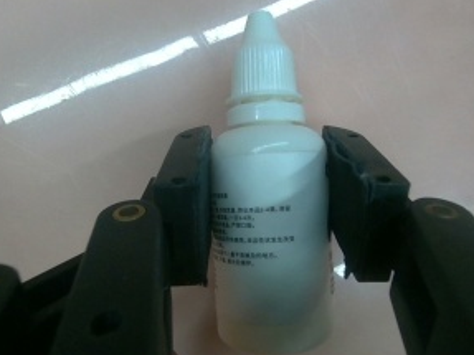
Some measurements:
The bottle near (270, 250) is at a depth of 82 mm.
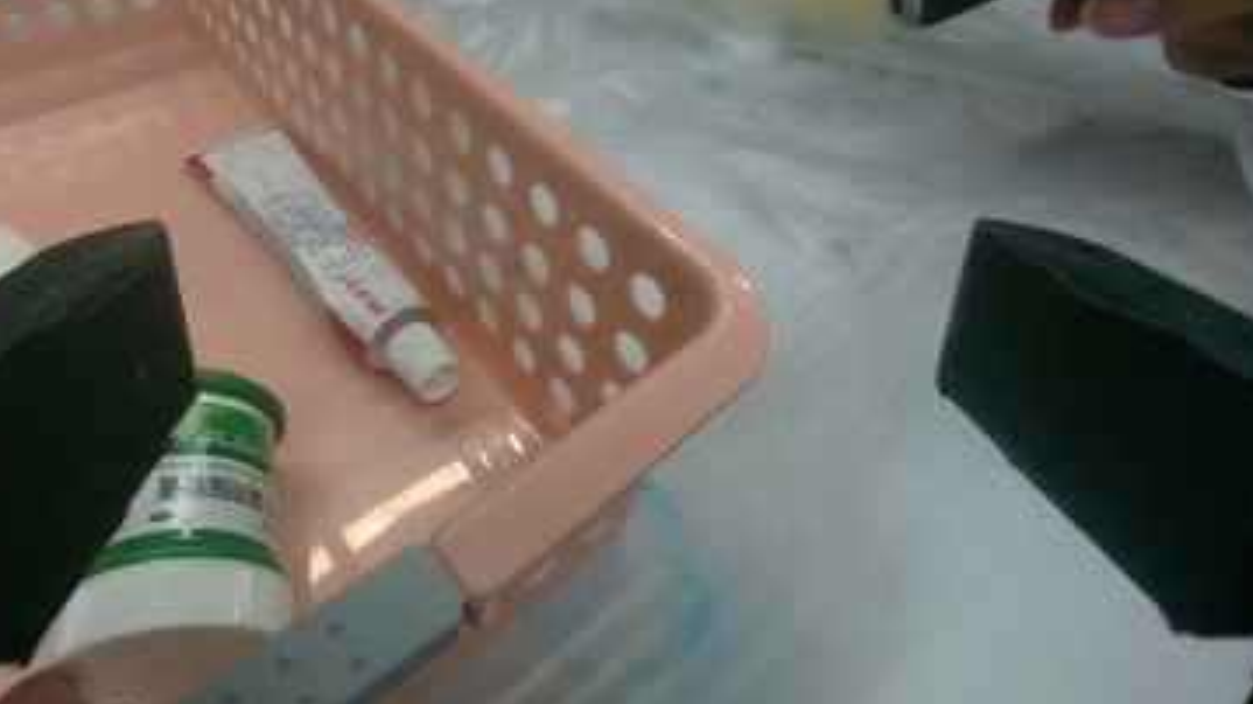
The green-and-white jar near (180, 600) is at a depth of 128 mm.
